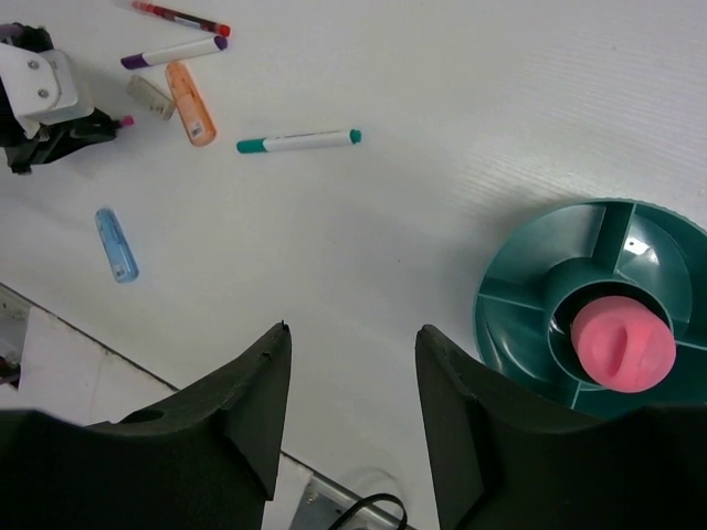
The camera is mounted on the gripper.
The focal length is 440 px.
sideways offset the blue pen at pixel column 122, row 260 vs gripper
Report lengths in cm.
25.8 cm left to line up with the blue pen at pixel column 122, row 260.

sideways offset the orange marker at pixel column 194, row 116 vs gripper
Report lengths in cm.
15.6 cm left to line up with the orange marker at pixel column 194, row 116.

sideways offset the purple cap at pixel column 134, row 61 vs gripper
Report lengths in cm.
22.5 cm left to line up with the purple cap at pixel column 134, row 61.

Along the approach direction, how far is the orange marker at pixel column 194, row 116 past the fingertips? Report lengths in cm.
About 30.9 cm, forward only.

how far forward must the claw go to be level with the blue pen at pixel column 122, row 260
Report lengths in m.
0.241 m more.

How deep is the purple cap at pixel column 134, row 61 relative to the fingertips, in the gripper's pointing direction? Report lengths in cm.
Around 36.9 cm to go.

